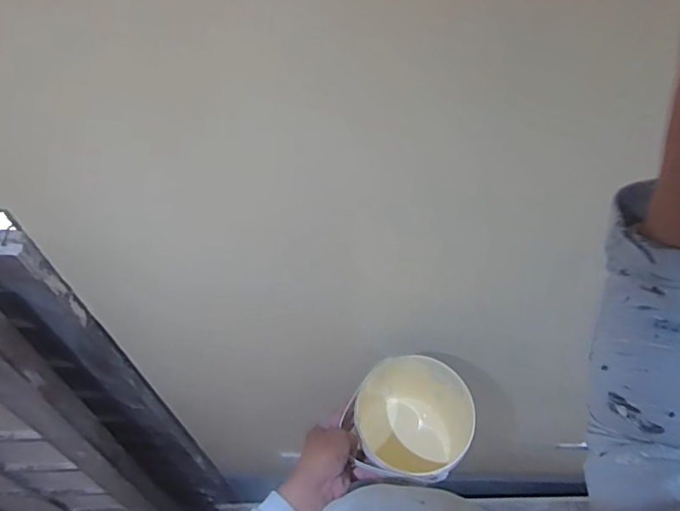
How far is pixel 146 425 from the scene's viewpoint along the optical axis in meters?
1.05

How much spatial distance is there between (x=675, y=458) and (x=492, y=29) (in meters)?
0.58

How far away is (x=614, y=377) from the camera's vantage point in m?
0.30

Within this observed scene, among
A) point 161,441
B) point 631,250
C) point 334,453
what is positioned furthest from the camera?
point 161,441

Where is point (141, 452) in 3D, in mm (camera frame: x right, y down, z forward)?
(-489, 488, 1226)

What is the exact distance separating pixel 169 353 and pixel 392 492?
68.3cm

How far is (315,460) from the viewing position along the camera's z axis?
0.58 m

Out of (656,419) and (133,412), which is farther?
(133,412)

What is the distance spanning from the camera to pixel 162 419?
1066 mm

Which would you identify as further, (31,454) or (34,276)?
(31,454)

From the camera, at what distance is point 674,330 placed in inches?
9.92

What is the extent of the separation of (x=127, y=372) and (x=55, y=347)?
0.14 meters

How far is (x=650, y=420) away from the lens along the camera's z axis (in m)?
0.29

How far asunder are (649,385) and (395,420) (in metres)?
0.62

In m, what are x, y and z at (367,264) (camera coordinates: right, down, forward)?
(0.053, 0.016, 0.889)

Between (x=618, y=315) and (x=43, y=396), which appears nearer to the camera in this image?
(x=618, y=315)

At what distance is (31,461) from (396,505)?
0.73 meters

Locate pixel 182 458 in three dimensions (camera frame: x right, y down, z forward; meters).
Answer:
(-0.404, 0.524, 1.269)

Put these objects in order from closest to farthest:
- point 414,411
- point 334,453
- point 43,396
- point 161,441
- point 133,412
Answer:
1. point 334,453
2. point 43,396
3. point 414,411
4. point 133,412
5. point 161,441

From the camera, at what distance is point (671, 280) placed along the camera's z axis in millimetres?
236

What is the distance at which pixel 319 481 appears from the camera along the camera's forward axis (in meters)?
0.57

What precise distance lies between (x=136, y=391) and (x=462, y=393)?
24.28 inches

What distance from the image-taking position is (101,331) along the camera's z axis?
780 mm
